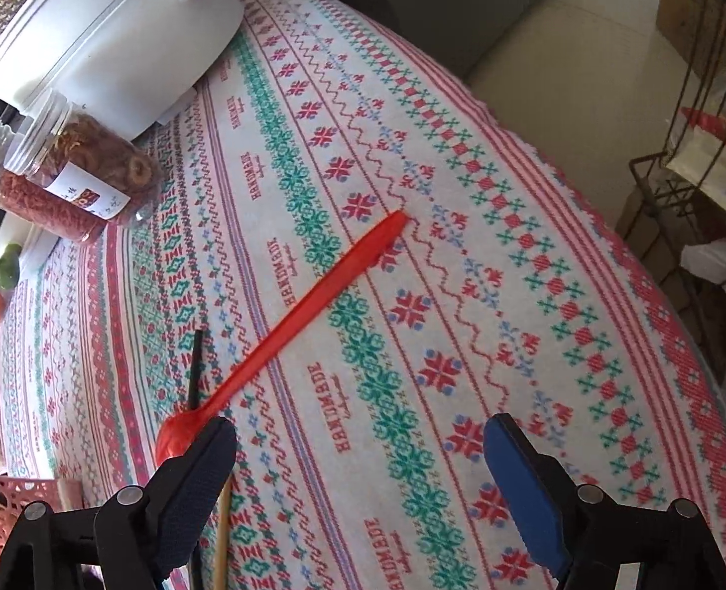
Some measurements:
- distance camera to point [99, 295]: 234 millimeters.
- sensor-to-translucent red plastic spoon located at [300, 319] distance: 168 millimeters.
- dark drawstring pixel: Not visible.
